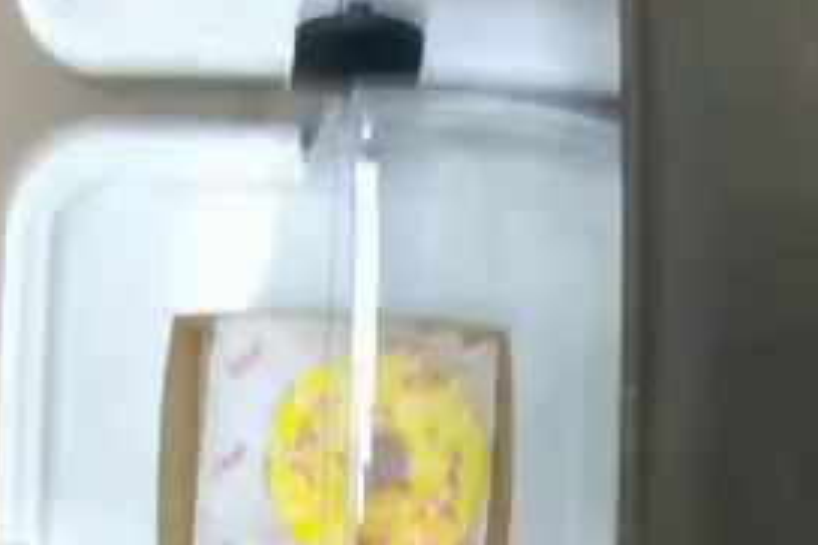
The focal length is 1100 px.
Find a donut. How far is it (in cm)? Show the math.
Position in the image: (425, 459)
Opposite edges: (266, 465), (485, 465)
Size in pixels = 485 - 266 = 219 px
Actual size: about 9.2 cm
Depth = focal length * actual size / size in pixels = 1100 * 9.2 / 219 = 46.2 cm
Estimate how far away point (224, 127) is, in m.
0.487
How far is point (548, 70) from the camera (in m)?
0.480
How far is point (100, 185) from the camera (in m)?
0.471
